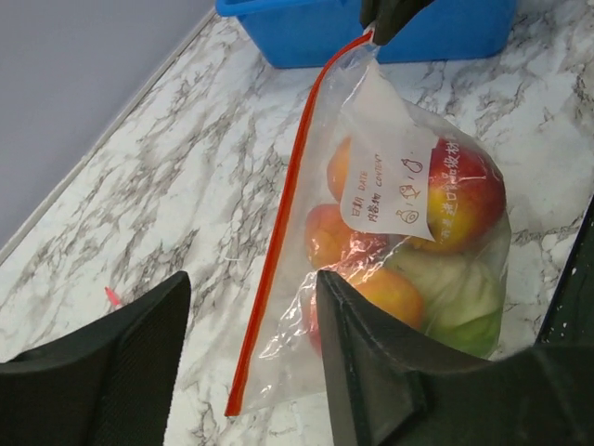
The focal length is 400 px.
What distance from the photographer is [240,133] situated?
1.917 feet

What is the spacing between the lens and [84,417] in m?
0.063

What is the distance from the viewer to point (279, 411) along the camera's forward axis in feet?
1.175

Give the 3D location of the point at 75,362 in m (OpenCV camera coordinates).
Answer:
(-0.037, 0.023, 0.064)

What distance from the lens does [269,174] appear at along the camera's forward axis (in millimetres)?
521

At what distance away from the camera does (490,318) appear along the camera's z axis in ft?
0.842

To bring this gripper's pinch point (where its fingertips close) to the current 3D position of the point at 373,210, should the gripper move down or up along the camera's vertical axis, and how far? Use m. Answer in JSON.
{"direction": "up", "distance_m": 0.028}

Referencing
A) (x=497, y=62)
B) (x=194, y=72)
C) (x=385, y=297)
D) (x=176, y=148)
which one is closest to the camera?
(x=385, y=297)

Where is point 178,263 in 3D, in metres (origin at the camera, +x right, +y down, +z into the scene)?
(-0.148, 0.050, 0.493)

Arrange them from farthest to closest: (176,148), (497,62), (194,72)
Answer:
(194,72)
(176,148)
(497,62)

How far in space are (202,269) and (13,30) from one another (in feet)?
1.584

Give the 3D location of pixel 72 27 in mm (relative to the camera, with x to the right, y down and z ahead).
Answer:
(-376, -327, 650)

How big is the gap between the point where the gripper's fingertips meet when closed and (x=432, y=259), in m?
0.133

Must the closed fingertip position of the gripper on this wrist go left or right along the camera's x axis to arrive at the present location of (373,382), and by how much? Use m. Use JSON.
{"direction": "right", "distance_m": 0.031}

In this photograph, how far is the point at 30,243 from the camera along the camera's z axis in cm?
62.8

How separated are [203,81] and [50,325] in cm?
45.8

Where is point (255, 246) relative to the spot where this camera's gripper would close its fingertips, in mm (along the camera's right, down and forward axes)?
(-32, 7, 318)

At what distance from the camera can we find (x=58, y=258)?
582 millimetres

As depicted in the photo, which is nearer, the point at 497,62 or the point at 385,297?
the point at 385,297

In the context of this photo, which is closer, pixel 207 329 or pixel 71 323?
pixel 207 329

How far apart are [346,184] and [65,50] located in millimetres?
643

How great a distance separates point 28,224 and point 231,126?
395mm

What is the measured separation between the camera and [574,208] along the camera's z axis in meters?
0.367

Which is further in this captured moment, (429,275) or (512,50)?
(512,50)

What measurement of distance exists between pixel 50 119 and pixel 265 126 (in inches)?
15.39

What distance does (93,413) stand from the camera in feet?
0.217

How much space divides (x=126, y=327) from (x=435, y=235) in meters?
0.192
